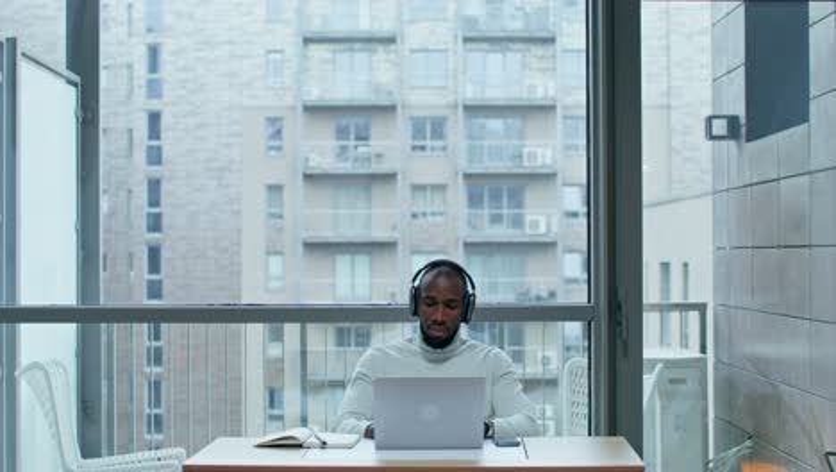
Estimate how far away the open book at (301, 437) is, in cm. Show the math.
Opposite edges: (259, 439), (360, 438)
Physical size: about 26.9 cm
Apparent size = sqrt((360 - 259)^2 + (439 - 438)^2) = 101 px
Focal length: about 1120 px
Depth = focal length * physical size / apparent size = 1120 * 26.9 / 101 = 298.3 cm
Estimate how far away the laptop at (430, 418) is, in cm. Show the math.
Opposite edges: (372, 413), (487, 413)
Physical size: about 29.3 cm
Apparent size = 487 - 372 = 115 px
Depth = focal length * physical size / apparent size = 1120 * 29.3 / 115 = 285.4 cm
